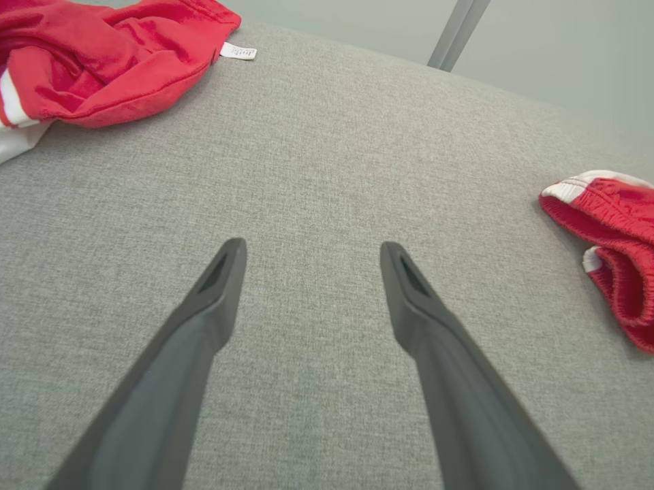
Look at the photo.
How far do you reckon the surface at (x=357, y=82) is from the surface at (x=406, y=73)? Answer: That's roughly 9.1 centimeters.
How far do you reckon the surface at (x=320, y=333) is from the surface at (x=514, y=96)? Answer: That's roughly 42.6 centimeters.
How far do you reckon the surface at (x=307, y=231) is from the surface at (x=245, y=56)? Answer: That's roughly 19.5 centimeters.
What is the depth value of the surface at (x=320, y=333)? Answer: Roughly 16.3 centimeters.
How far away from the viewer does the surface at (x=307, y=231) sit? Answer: The camera is 19.0 centimeters from the surface at (x=307, y=231).
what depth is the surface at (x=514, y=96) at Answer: Maybe 42.7 centimeters.
